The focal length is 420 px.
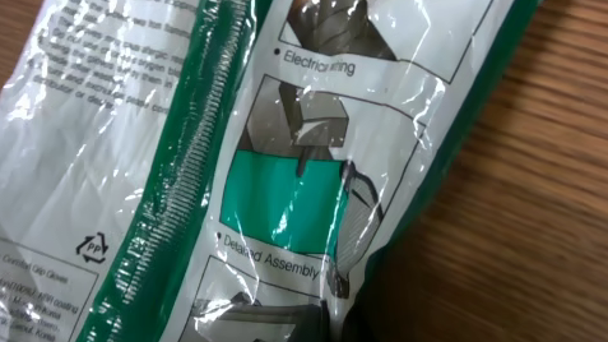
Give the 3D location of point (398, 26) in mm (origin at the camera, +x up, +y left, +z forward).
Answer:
(30, -20, 85)

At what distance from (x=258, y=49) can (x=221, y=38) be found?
0.01m

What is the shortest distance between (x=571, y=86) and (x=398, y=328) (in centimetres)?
6.6

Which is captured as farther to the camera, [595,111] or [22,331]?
[22,331]

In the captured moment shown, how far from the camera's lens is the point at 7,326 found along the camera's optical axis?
0.12m

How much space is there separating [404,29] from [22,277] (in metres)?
0.12

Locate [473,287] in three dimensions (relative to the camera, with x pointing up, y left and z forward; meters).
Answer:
(-0.026, -0.037, 0.088)

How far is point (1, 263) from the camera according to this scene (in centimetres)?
11.8

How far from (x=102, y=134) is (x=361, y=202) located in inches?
2.84

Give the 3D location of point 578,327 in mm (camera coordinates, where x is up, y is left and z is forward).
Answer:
(-32, -56, 79)

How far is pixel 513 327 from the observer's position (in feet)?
0.28

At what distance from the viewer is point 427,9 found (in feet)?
0.27

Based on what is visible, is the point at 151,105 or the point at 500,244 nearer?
the point at 500,244

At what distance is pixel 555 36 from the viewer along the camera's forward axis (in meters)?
0.09

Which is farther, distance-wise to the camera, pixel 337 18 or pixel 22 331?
pixel 22 331

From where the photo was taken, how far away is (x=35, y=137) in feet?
0.39

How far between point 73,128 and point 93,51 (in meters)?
0.02

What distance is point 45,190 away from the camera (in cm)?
11.6

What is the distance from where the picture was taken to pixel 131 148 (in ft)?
0.36

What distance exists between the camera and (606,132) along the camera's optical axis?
0.08 meters

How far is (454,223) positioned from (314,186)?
33mm
